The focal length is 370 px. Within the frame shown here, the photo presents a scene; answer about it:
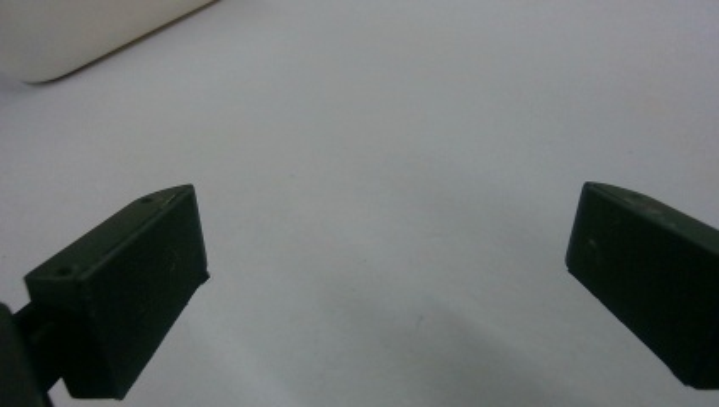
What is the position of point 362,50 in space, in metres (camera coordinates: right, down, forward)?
(0.002, -0.119, 0.287)

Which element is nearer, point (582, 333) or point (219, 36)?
point (582, 333)

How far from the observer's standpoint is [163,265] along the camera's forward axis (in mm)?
74

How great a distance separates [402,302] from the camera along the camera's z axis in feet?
0.47

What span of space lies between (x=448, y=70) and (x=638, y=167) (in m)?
0.13

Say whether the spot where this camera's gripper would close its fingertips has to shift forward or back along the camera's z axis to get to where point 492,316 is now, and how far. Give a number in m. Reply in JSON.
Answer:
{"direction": "forward", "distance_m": 0.023}

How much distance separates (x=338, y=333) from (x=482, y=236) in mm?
73

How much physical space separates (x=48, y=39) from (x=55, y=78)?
3.2 cm

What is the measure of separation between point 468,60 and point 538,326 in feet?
0.63

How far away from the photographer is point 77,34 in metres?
0.30

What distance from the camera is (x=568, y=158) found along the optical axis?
0.597ft

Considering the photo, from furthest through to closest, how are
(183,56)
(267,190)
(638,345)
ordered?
(183,56)
(267,190)
(638,345)

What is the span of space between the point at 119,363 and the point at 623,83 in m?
0.27

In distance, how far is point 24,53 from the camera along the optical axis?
0.28 meters

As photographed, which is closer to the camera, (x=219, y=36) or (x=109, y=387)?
(x=109, y=387)

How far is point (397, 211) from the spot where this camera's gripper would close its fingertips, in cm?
6.3

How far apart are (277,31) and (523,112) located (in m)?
0.23

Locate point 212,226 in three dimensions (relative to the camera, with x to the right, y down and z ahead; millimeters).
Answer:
(-72, 12, 183)

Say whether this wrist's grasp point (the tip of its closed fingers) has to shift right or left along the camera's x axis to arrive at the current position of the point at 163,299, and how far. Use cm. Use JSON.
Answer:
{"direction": "left", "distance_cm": 4.8}

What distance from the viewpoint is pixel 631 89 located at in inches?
8.41

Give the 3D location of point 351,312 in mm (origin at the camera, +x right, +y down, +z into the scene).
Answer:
(-3, 43, 143)

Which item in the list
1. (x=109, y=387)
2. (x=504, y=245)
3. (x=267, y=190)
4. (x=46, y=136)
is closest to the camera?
(x=109, y=387)

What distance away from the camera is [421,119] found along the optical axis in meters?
0.22

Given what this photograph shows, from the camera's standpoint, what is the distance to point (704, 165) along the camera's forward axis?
0.17 meters

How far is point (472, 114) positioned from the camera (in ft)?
0.71

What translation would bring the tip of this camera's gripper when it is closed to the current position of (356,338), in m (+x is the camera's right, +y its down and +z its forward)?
(-0.010, 0.044, 0.024)

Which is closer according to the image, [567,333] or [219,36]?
[567,333]
